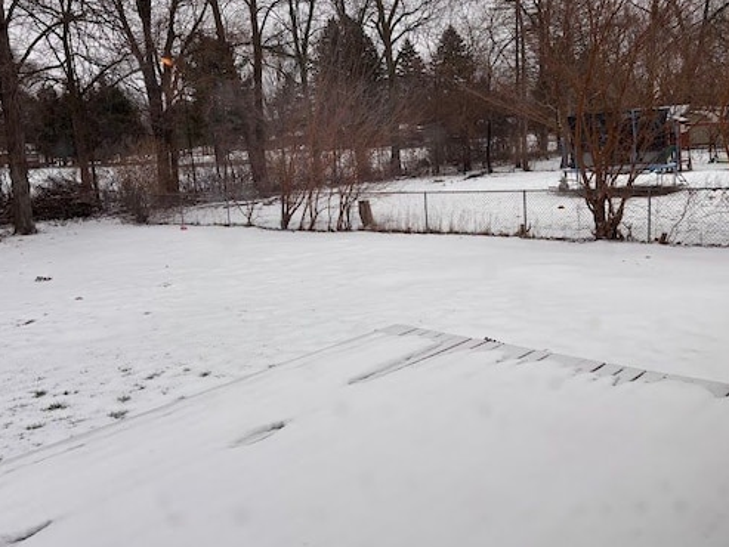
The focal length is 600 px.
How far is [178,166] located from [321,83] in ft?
26.4

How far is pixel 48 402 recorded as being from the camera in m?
4.06

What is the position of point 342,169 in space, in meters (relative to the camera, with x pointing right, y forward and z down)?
(-0.46, 12.36, -2.15)

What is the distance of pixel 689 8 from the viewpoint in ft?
27.7

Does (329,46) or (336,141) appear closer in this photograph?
(336,141)

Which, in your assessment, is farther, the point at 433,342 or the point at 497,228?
the point at 497,228

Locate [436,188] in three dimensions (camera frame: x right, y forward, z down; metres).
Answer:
(2.64, 21.99, -3.11)

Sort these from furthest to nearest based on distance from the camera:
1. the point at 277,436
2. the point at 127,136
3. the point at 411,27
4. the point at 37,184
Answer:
1. the point at 411,27
2. the point at 127,136
3. the point at 37,184
4. the point at 277,436

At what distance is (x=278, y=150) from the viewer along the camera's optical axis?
42.0 feet

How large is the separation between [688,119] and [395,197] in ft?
27.7

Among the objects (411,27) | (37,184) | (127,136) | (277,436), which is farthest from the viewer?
(411,27)

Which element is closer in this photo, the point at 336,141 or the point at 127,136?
the point at 336,141

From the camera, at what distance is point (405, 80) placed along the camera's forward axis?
33.2 metres

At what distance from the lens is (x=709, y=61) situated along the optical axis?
28.1ft

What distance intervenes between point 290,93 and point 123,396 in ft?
58.8

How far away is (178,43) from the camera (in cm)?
2163

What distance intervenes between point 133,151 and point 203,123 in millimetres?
9153

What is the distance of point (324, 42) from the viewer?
27.0m

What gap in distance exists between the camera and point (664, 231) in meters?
9.75

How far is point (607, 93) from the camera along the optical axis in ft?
28.4

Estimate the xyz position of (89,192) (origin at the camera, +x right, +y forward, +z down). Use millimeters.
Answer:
(-8591, 18500, -2515)

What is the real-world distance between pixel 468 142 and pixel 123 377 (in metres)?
26.4

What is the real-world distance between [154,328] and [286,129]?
308 inches
